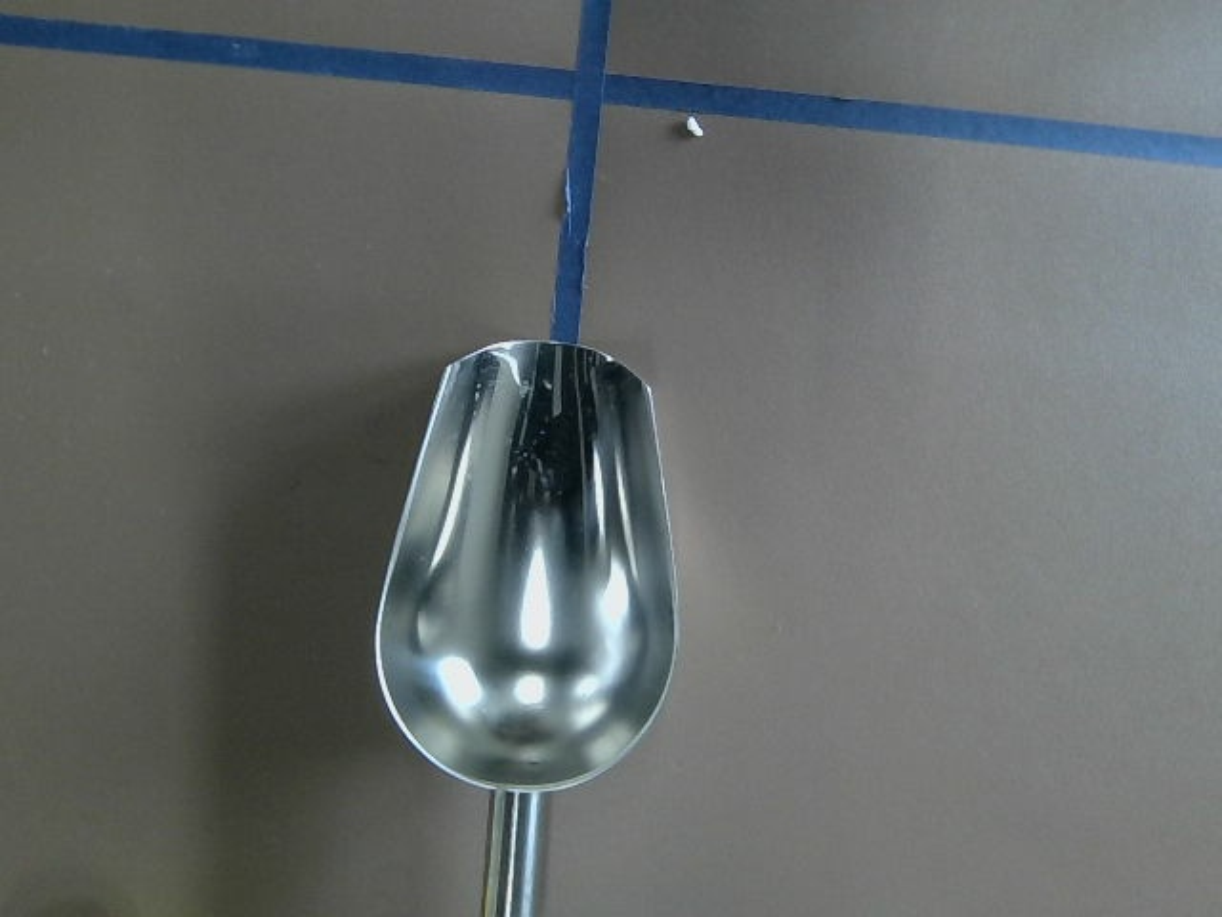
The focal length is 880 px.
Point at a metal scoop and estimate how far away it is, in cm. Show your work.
Pixel: (527, 612)
Opposite edges: (377, 629), (674, 629)
Span in the image = 674 - 377 = 297 px
True span ≈ 9.8 cm
Distance from the camera = focal length × true span / span in the image = 880 × 9.8 / 297 = 29.0 cm
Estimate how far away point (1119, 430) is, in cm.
32.4
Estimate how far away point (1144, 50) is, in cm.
31.1
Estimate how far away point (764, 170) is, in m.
0.31
